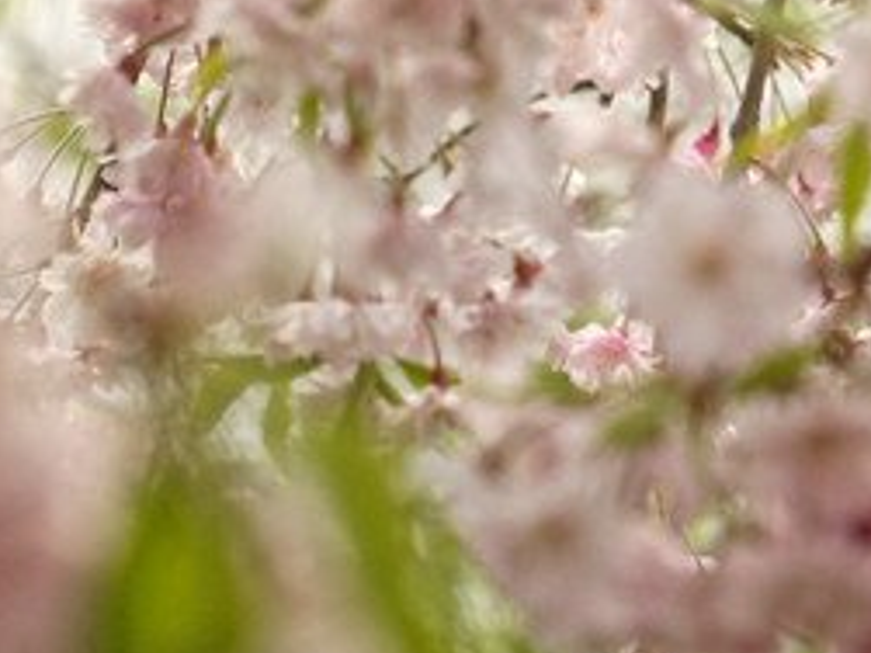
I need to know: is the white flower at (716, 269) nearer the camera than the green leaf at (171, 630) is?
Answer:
no
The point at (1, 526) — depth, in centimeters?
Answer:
66.8
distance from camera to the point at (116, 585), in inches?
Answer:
25.9
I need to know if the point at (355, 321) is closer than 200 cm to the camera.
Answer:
yes
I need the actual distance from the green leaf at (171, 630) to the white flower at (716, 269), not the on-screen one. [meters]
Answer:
0.243
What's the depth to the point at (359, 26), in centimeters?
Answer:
91.4
